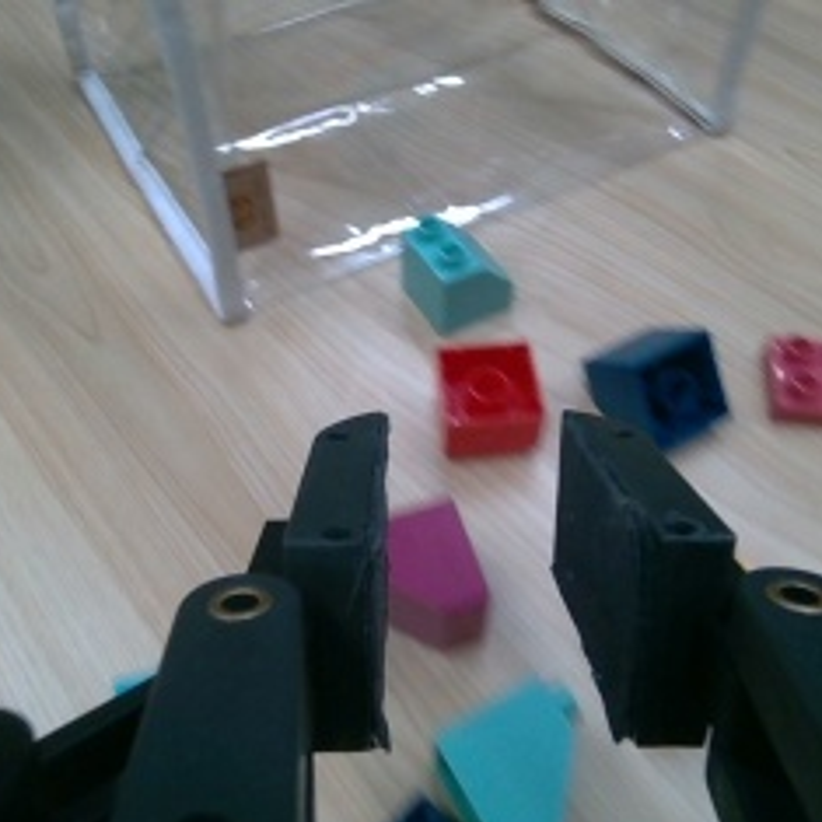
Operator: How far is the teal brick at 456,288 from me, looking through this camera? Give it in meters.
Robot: 0.271 meters, roughly.
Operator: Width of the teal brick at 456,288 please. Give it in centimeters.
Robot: It's about 4.3 centimeters across.
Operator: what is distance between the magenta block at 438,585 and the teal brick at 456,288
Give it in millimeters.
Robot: About 115 millimeters.
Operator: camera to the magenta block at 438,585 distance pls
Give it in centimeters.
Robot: I'd estimate 20.1 centimeters.
